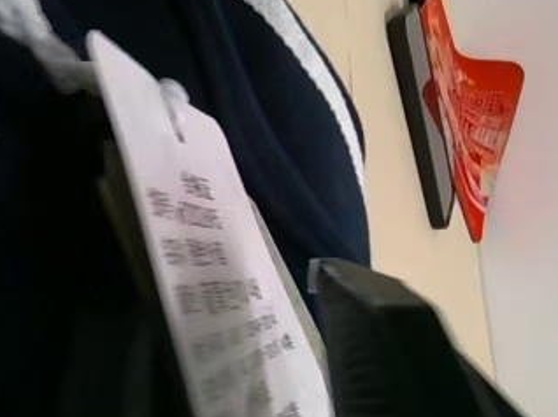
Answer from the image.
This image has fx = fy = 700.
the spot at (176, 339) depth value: 8 cm
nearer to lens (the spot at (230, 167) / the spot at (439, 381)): the spot at (439, 381)
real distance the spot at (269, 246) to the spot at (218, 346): 4 cm
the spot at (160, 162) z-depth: 9 cm
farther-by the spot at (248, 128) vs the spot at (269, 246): 3 cm
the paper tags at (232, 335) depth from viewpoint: 9 cm
